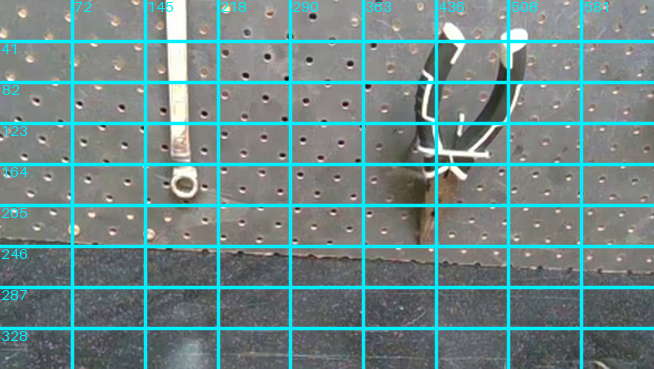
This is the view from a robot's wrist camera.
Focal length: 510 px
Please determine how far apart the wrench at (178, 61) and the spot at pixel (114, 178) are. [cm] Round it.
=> 10cm
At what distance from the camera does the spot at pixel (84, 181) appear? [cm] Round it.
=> 35cm
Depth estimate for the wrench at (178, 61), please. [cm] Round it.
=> 32cm
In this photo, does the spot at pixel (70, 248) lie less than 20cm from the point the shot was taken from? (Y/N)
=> N
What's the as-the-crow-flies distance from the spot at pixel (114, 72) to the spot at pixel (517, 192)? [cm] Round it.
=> 29cm
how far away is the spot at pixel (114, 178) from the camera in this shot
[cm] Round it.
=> 35cm
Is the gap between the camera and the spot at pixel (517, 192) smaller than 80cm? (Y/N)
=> Y
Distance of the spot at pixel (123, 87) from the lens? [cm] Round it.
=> 33cm
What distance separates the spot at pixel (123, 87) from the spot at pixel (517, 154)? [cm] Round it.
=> 27cm
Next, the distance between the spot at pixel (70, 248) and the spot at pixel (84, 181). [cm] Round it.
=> 5cm
